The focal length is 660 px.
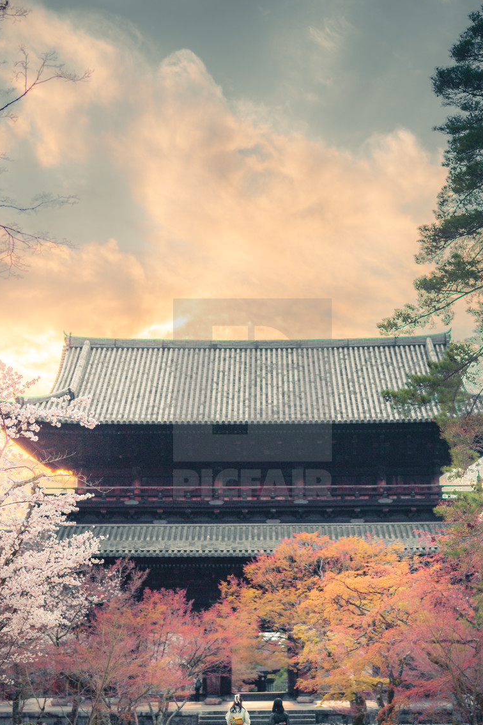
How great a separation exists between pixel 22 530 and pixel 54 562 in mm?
4556

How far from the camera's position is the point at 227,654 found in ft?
79.2

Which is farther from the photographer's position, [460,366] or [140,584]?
[140,584]

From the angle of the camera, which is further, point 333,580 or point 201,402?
point 201,402

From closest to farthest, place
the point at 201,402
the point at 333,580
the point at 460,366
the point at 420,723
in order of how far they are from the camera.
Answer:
the point at 460,366 → the point at 333,580 → the point at 420,723 → the point at 201,402

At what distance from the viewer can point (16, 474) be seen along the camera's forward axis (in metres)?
15.2

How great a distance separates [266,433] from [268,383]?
2919mm

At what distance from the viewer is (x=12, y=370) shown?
1499 centimetres

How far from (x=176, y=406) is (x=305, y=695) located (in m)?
13.2

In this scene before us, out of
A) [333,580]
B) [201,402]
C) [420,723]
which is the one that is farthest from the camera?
[201,402]

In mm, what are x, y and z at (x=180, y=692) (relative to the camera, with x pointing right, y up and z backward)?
(-2046, -11066, -22118)

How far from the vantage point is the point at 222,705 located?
26.2 meters

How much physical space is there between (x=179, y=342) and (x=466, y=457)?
21.5 metres

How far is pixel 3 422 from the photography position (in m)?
14.1

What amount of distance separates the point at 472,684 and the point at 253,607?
12.0m

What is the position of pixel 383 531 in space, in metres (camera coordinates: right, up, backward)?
(5.77, -6.90, -26.77)

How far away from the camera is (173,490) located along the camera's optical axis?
27.8m

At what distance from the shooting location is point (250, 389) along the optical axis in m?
30.4

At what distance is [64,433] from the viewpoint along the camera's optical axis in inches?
1099

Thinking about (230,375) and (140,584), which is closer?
(140,584)

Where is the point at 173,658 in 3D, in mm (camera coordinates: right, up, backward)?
(-2207, -9608, -21415)

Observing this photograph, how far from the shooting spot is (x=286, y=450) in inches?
1122

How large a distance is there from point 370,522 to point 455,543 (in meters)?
14.5
